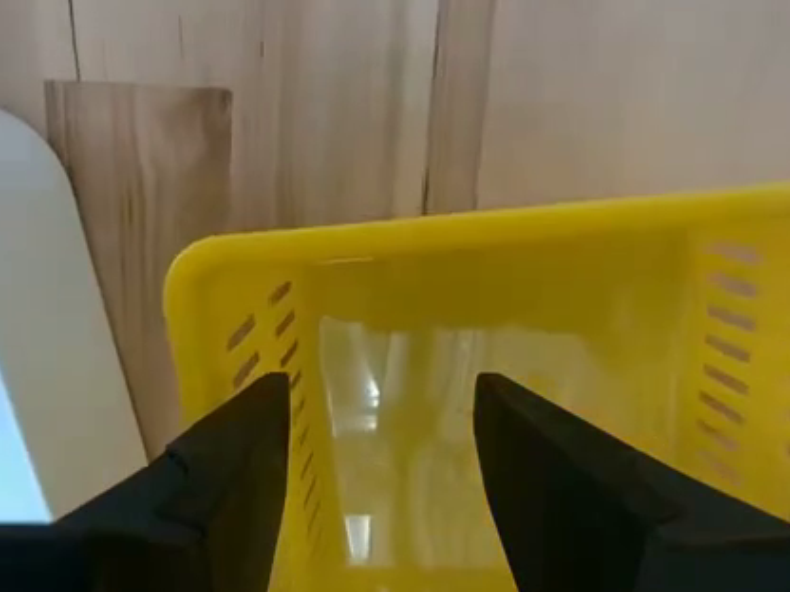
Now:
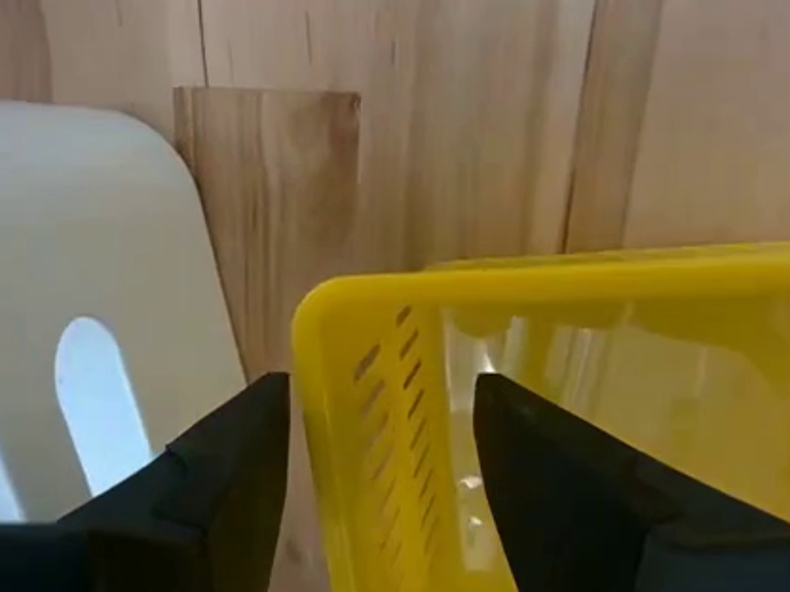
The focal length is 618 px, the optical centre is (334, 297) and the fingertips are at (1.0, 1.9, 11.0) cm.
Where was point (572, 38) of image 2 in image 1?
[421, 42]
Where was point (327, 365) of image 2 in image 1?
[198, 329]
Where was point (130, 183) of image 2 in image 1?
out of view
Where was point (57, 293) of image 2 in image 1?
out of view
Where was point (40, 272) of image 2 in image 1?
out of view
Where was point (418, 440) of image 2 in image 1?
[295, 423]
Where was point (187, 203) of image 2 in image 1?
[59, 195]
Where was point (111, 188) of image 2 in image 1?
out of view
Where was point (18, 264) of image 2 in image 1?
out of view
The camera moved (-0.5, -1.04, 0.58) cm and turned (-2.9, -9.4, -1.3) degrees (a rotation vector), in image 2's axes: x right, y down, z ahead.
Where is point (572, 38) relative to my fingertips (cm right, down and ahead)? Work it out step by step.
In image 1: (421, 42)
Lens distortion: small
Corrected for the turn = (421, 42) rotated by (2.9, 9.4, 1.3) degrees = (538, -3)
Parallax in y = -3 - 38 = -41 px
Pixels from centre = -3 - 297 = -300 px
Depth = (focal length · move down - pixels from centre · move ahead) / parallax = (618 · (-1.04) - (-300) · 0.58) / (-41) = (-642.72 - (-174)) / (-41) = -468.72 / (-41) = 11.4 cm
Right of the camera = (x - centre x) · depth / focal length = (572 - 334) · 11.4 / 618 = 4.4 cm
Down from the camera = (y - centre y) · depth / focal length = (38 - 297) · 11.4 / 618 = -4.8 cm
From the fingertips = (right, down, depth) - fingertips = (4.4, -4.8, 11.4) - (1.0, 1.9, 11.0) = (3.4, -6.7, 0.4) cm
Between the fingers? no
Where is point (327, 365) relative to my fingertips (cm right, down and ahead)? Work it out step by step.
In image 1: (198, 329)
Lens distortion: small
Corrected for the turn = (198, 329) rotated by (2.9, 9.4, 1.3) degrees = (301, 295)
Parallax in y = 295 - 365 = -70 px
Pixels from centre = 295 - 297 = -2 px
Depth = (focal length · move down - pixels from centre · move ahead) / parallax = (618 · (-1.04) - (-2) · 0.58) / (-70) = (-642.72 - (-1.16)) / (-70) = -641.56 / (-70) = 9.2 cm
Right of the camera = (x - centre x) · depth / focal length = (327 - 334) · 9.2 / 618 = -0.1 cm
Down from the camera = (y - centre y) · depth / focal length = (365 - 297) · 9.2 / 618 = 1.0 cm
From the fingertips = (right, down, depth) - fingertips = (-0.1, 1.0, 9.2) - (1.0, 1.9, 11.0) = (-1.1, -0.9, -1.8) cm
Between the fingers? maybe
